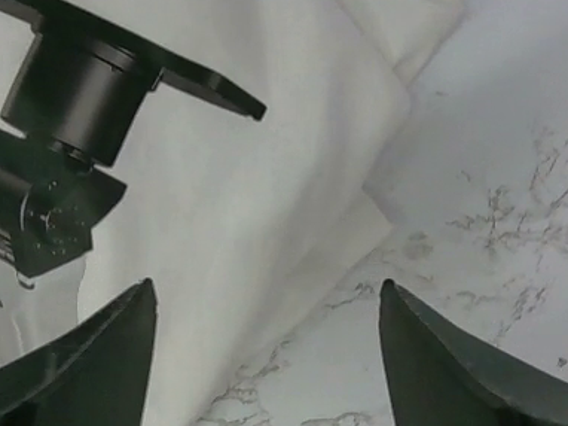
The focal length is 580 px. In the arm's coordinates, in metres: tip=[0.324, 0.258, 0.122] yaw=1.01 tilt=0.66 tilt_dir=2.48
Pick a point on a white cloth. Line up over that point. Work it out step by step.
White cloth: pixel (244, 216)
Where the gripper would land: (253, 234)
Error right in the picture ≈ -0.003 m
Error up in the picture ≈ 0.007 m
Picture right, in the arm's axes = (cos(yaw), sin(yaw)) = (cos(1.01), sin(1.01)) = (0.532, 0.847)
Picture up, in the arm's axes = (-sin(yaw), cos(yaw)) = (-0.847, 0.532)
Move = error right · picture right + error up · picture up = -0.003 · (0.532, 0.847) + 0.007 · (-0.847, 0.532) = (-0.008, 0.001) m
Target = tip + move = (0.324, 0.258) + (-0.008, 0.001) = (0.316, 0.259) m
Distance to move = √((-0.008)² + 0.001²) = 0.008 m
Lined up before the move (within 0.02 m)? 0.008 < 0.02, so yes
